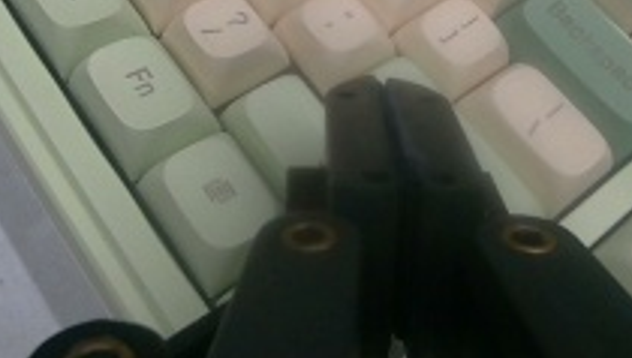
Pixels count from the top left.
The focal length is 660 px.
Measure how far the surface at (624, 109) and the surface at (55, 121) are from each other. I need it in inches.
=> 4.0 in
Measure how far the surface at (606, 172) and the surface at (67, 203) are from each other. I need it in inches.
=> 3.8 in
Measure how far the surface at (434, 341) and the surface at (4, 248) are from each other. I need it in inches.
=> 3.3 in
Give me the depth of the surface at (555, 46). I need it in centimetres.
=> 12.3 cm
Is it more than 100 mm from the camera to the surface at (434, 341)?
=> nope
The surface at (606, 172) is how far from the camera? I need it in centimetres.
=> 12.2 cm
